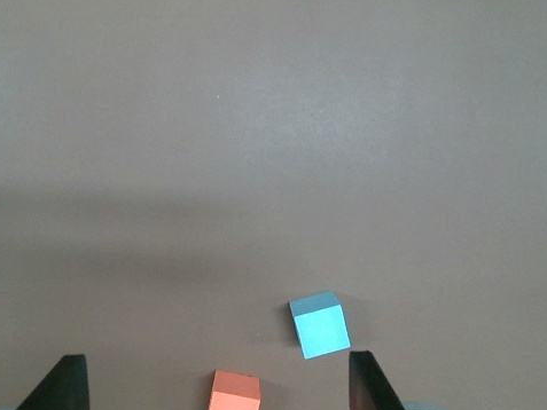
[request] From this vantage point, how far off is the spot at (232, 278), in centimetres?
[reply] 60.5
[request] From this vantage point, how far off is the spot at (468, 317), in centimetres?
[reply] 63.9
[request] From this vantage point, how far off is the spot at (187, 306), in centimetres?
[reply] 60.5
